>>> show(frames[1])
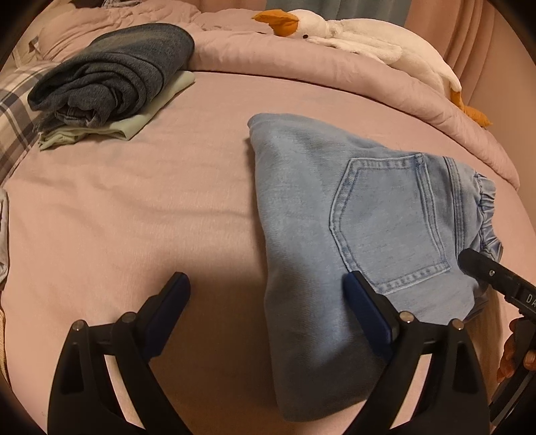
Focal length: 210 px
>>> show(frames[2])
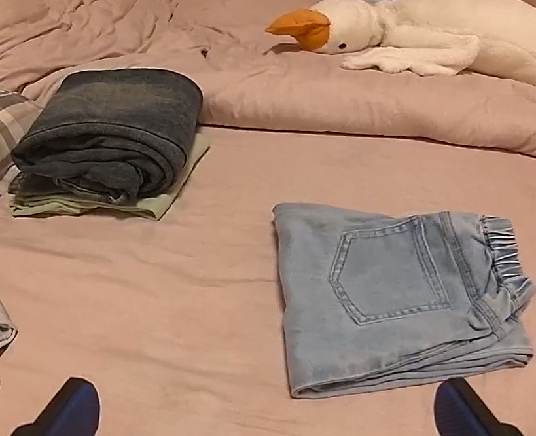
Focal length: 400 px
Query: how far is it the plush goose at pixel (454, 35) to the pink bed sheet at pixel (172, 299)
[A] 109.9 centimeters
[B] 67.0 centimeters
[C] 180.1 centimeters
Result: B
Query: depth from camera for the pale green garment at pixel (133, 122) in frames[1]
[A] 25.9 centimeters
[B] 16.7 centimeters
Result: B
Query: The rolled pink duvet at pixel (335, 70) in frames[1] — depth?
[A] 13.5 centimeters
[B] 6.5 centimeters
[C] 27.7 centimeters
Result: C
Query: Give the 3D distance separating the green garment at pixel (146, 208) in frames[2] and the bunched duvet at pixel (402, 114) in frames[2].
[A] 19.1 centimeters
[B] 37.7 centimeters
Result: B
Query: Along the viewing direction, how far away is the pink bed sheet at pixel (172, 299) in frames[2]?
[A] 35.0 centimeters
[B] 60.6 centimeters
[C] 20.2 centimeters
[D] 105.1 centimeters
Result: A
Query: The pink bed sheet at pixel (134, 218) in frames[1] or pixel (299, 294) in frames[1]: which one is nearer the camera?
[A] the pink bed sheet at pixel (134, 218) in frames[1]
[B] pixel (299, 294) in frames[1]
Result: B
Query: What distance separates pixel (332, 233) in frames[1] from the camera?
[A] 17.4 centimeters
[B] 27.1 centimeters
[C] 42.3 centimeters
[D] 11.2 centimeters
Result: D
